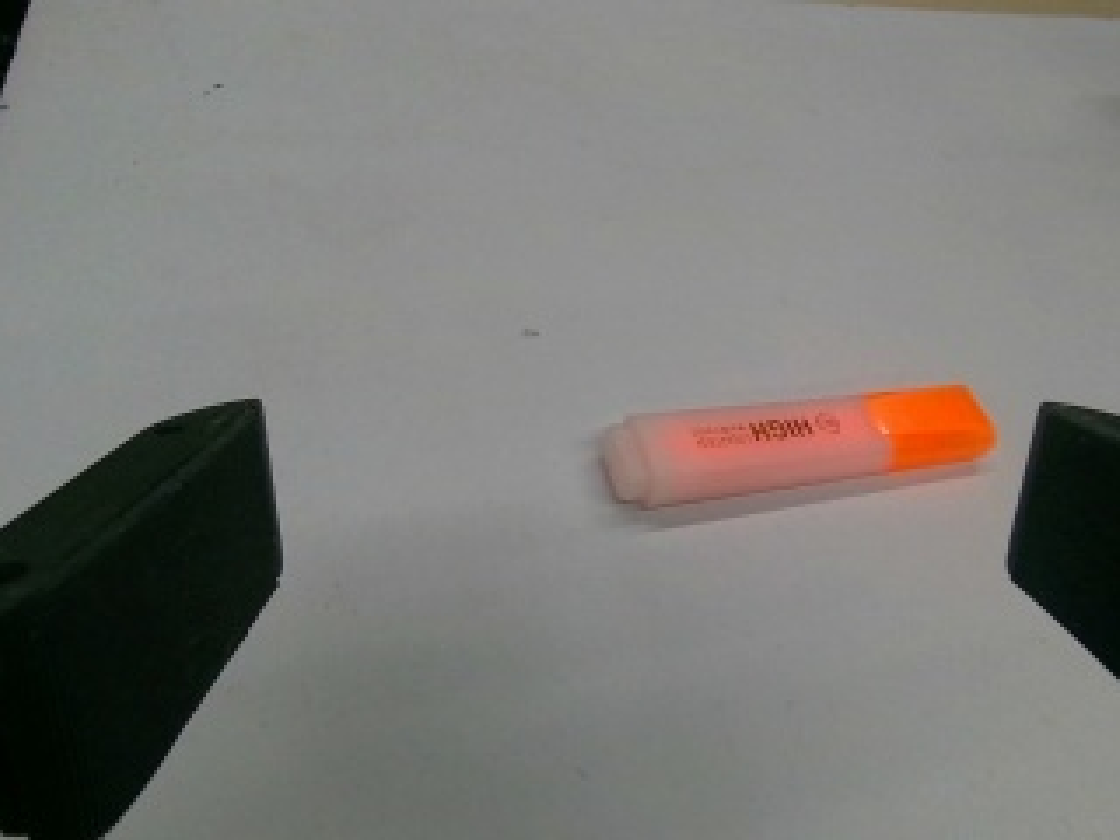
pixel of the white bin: not in frame
